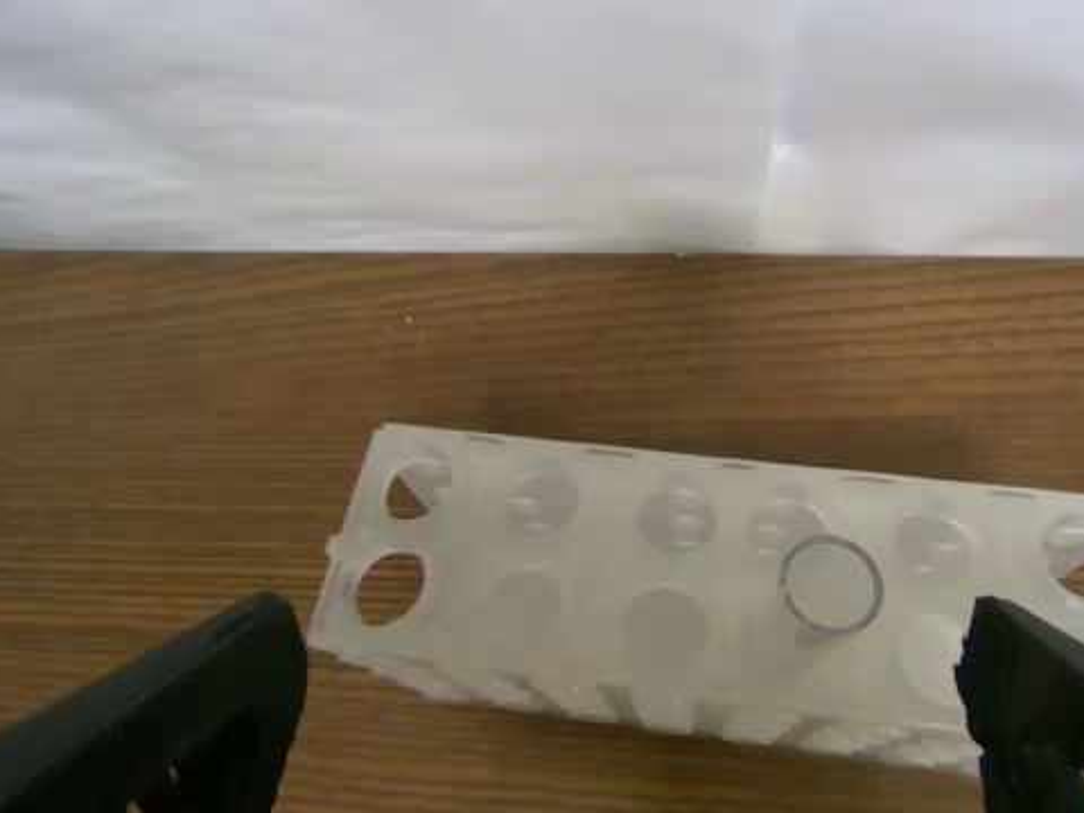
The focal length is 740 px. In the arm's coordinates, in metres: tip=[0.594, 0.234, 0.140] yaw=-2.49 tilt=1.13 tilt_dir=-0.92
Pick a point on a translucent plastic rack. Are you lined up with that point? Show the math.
Translucent plastic rack: at (685, 595)
Going straight down, the gripper lands at: (657, 709)
Gap right in the image ≈ 0.006 m
Gap up in the image ≈ 0.022 m
Image right, in the arm's axes = (cos(yaw), sin(yaw)) = (cos(-2.49), sin(-2.49)) = (-0.795, -0.606)
Image up, in the arm's axes = (-sin(yaw), cos(yaw)) = (0.606, -0.795)
Move = gap right × image right + gap up × image up = 0.006 × (-0.795, -0.606) + 0.022 × (0.606, -0.795) = (0.009, -0.021) m
New position = tip + move = (0.594, 0.234) + (0.009, -0.021) = (0.603, 0.213) m
Length of the move = √(0.009² + (-0.021)²) = 0.023 m
Lined up (within 0.02 m)? 0.023 ≥ 0.02, so no
